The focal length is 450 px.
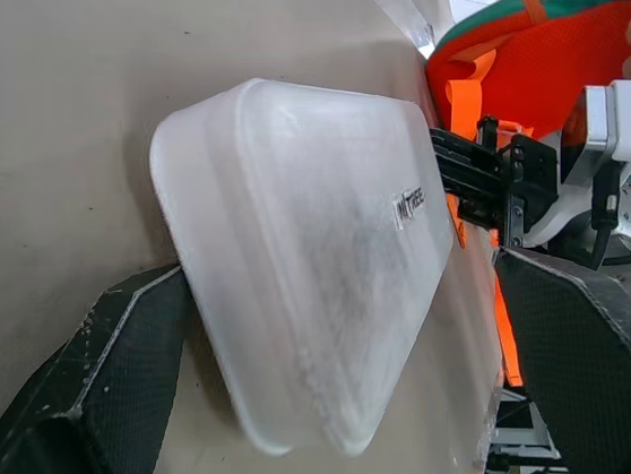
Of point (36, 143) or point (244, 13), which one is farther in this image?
point (244, 13)

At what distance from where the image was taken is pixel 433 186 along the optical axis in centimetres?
19.7

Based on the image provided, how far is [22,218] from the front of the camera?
7.4 cm

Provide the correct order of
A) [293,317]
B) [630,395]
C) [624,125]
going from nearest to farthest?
[630,395] → [293,317] → [624,125]

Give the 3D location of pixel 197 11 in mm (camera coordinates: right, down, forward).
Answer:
(-33, -64, 126)

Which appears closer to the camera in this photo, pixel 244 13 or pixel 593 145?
pixel 244 13

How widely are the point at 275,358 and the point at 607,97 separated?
21.1 centimetres

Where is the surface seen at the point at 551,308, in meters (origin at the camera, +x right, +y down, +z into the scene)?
(0.041, 0.013, 0.079)

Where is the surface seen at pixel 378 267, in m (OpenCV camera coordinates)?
(0.017, 0.008, 0.123)

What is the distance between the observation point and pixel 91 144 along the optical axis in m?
0.087

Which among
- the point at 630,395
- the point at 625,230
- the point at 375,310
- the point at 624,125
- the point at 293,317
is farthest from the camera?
the point at 625,230

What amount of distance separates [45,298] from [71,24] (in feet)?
0.183

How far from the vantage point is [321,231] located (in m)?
0.097

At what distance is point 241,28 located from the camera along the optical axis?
0.476ft

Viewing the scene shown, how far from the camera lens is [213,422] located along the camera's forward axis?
98mm

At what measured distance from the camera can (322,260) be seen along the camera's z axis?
3.73 inches

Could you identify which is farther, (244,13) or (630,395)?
(244,13)

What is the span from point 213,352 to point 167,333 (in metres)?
0.026

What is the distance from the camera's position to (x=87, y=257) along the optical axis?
8.2 centimetres

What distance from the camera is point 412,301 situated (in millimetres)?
146

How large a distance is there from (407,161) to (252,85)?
0.314ft

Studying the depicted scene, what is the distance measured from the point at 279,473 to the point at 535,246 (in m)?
0.229

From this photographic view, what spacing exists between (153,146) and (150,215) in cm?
1.5
